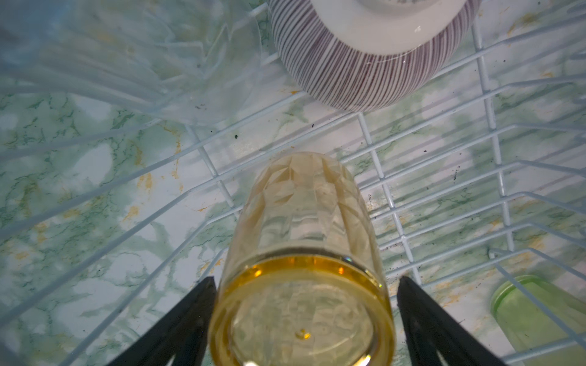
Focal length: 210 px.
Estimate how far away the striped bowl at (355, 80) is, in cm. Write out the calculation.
Physical span ≈ 8.7 cm
Opposite edges: (279, 55), (451, 55)
Span in pixels = 451 − 279 = 172 px
Distance from the camera = focal length × physical span ÷ span in pixels = 210 × 8.7 ÷ 172 = 10.6 cm
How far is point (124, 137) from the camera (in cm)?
16.5
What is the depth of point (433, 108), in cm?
16.1
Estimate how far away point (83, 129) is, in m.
0.16
